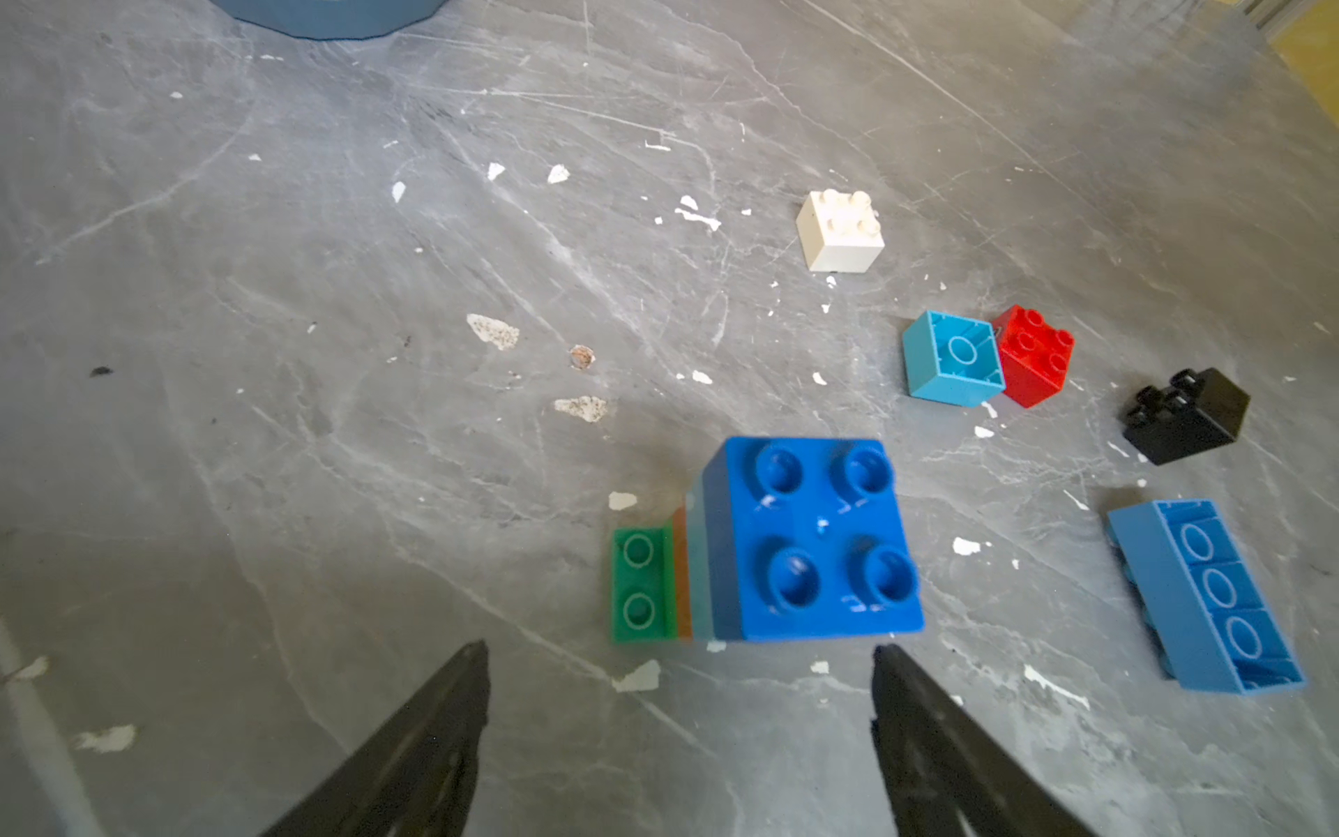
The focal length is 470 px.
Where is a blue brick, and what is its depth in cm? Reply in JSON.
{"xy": [950, 350], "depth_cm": 20.1}
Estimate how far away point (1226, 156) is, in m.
0.366
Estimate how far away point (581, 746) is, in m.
0.141
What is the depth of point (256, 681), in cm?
13.3
